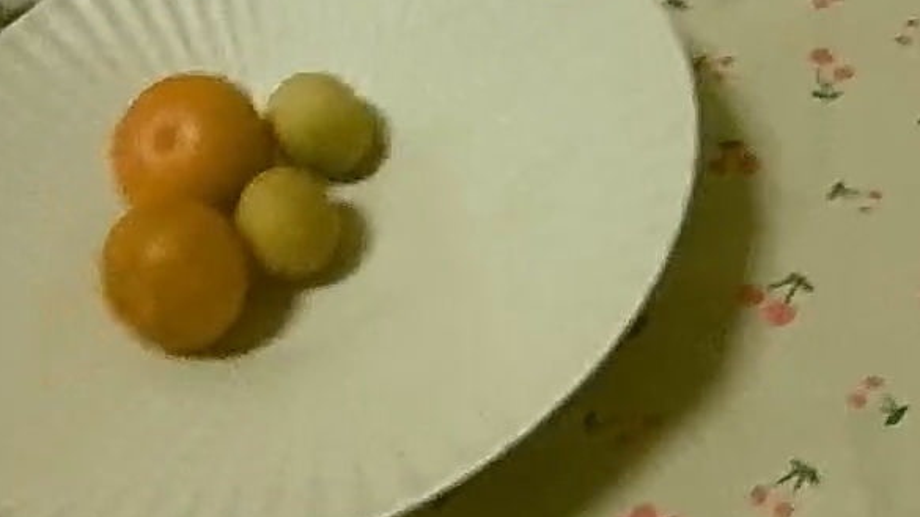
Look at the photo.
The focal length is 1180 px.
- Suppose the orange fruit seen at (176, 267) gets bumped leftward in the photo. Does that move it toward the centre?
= no
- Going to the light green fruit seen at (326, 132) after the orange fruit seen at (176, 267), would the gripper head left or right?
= right
